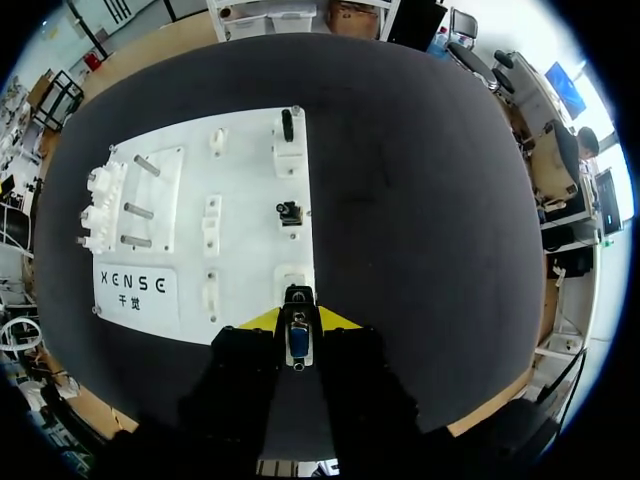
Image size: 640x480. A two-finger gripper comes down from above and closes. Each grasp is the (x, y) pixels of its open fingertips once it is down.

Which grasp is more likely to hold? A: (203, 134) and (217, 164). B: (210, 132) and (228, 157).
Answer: B

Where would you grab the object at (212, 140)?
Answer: [[202, 148], [233, 141]]

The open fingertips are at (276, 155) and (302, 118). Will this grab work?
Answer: Yes

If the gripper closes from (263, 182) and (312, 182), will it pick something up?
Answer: No

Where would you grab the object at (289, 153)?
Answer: [[259, 135], [317, 135]]

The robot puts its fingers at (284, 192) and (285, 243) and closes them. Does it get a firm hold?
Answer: Yes

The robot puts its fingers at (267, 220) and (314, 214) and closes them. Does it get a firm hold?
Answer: Yes

